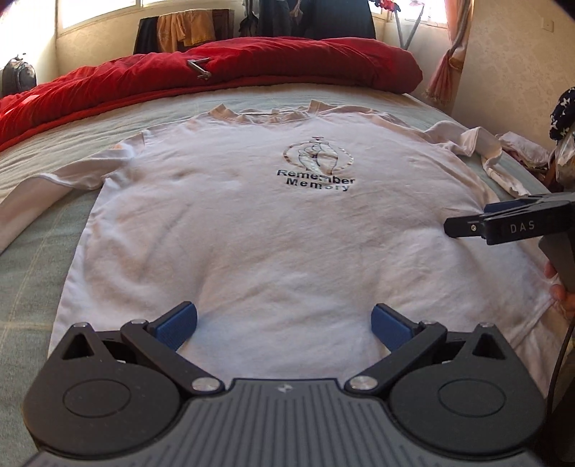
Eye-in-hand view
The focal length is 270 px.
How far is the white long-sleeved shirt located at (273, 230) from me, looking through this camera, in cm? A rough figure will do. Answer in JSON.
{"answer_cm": 20}
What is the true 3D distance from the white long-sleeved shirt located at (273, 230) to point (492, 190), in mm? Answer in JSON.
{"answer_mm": 315}
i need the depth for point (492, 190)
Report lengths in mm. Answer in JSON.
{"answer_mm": 284}
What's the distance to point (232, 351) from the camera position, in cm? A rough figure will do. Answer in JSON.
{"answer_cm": 13}
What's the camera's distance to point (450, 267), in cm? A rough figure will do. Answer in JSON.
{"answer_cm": 18}
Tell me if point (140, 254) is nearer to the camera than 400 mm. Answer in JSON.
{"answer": true}
